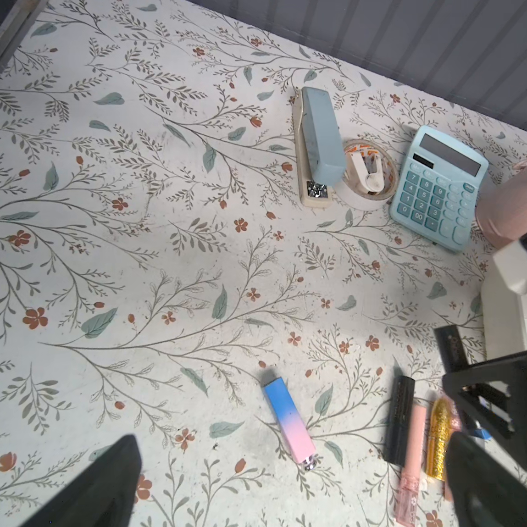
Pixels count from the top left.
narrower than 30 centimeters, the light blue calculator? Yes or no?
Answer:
Yes
